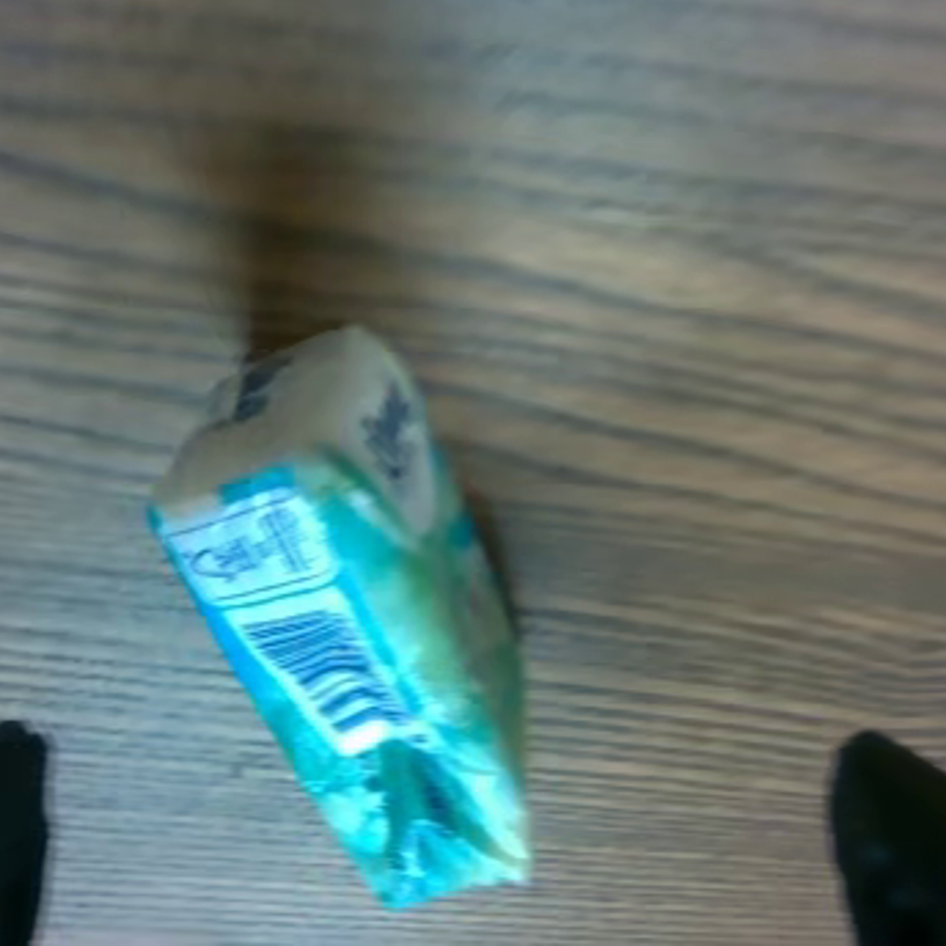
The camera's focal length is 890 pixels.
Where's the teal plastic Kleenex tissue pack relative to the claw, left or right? Left.
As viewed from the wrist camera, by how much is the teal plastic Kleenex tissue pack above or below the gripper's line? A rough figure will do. Up by 2 centimetres.
